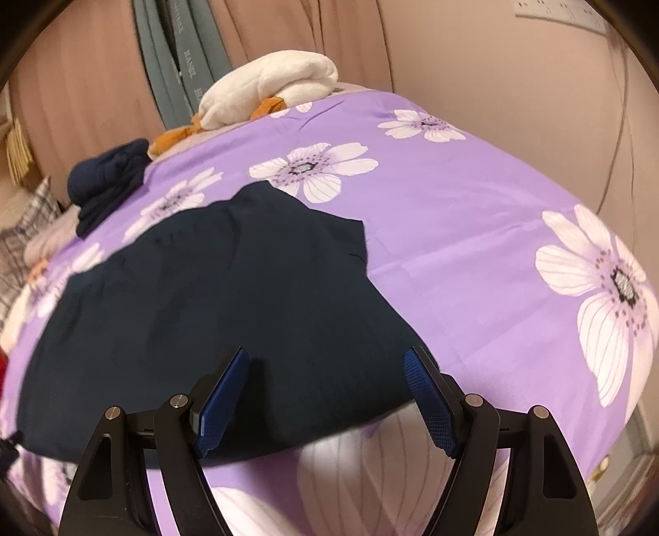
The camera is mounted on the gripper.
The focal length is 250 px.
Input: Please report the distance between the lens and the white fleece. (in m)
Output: 0.558 metres, roughly.
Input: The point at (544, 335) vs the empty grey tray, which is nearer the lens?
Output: The camera can't see the empty grey tray from here.
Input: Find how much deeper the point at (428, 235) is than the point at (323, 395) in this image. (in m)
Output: Roughly 0.100 metres.
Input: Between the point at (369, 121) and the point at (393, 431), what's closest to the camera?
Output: the point at (393, 431)
